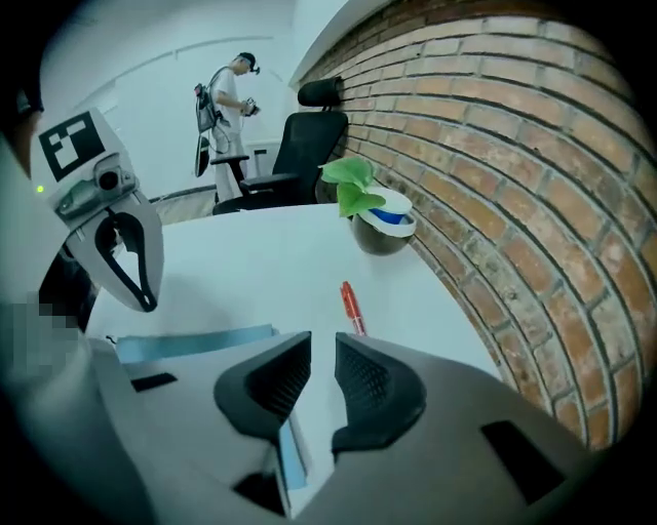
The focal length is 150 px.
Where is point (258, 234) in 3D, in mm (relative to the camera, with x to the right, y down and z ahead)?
(-119, -41, 259)

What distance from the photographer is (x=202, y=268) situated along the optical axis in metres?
0.20

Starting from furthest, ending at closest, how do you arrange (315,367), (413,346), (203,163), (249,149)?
(203,163) > (249,149) > (413,346) > (315,367)

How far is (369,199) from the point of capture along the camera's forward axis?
0.18 m

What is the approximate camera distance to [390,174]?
17.32 inches

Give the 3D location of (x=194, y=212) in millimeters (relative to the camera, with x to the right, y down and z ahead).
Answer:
(-1661, -570, 1581)

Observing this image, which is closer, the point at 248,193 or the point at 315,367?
the point at 315,367

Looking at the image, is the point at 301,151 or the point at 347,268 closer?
the point at 347,268

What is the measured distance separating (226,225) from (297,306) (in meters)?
0.22

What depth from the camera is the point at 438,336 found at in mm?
160

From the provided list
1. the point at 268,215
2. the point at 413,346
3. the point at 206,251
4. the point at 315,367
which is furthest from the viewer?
the point at 268,215

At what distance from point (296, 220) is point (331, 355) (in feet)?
0.79

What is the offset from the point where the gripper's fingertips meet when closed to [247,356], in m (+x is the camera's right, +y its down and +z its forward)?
(-0.028, -0.008, -0.047)

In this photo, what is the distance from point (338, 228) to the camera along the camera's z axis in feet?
0.97

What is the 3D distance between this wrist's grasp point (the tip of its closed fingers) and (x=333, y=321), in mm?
66

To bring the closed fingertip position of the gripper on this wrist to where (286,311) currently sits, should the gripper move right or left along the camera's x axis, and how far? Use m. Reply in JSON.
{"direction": "left", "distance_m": 0.038}

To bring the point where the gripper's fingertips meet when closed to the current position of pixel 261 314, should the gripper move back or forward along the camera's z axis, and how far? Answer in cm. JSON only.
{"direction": "forward", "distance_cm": 5.8}

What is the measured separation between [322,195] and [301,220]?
34.58 inches

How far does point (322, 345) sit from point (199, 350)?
129 mm

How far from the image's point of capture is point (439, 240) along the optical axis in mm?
320

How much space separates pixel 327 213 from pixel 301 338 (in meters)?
0.28

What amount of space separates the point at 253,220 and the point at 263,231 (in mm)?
44

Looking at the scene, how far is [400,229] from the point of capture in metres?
0.20

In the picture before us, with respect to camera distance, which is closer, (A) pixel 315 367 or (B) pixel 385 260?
(A) pixel 315 367

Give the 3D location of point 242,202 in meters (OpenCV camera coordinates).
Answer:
(-0.531, -0.354, 0.895)

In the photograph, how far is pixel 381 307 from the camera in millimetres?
186

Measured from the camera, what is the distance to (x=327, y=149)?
0.66 m
